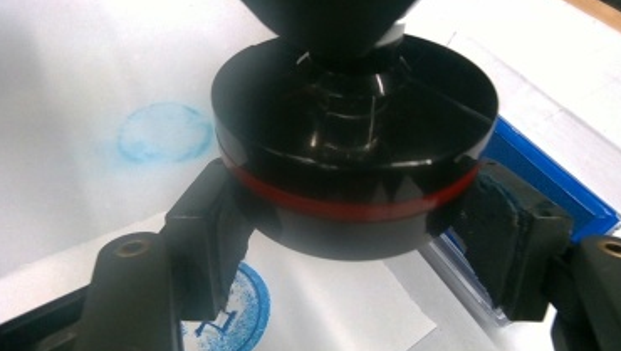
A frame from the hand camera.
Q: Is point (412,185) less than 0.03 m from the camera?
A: No.
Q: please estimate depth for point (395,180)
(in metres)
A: 0.073 m.
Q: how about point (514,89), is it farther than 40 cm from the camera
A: No.
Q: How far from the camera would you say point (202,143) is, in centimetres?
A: 19.6 cm.
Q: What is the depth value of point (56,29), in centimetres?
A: 24.1 cm.
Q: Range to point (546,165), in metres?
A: 0.189 m.
